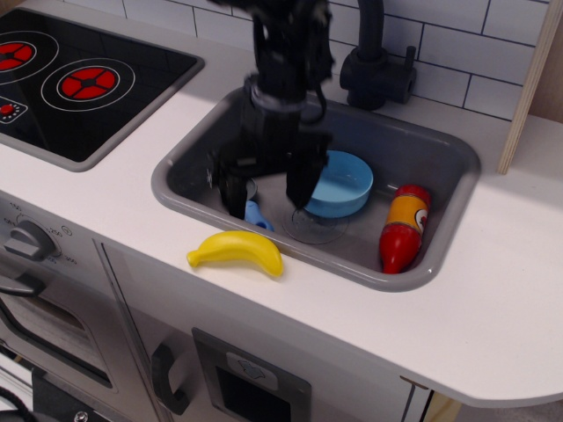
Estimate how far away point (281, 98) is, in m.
0.376
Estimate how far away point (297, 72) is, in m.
0.360
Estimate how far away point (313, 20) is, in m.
0.332
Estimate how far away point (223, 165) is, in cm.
41.0
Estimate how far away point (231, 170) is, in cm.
40.8
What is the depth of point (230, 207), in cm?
42.5
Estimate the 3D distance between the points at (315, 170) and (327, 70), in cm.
8.3
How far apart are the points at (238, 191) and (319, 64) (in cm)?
11.3
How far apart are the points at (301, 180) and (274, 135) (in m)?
0.062
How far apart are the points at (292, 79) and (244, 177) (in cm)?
8.7
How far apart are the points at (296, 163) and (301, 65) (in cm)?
9.4
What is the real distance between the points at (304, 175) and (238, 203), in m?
0.060
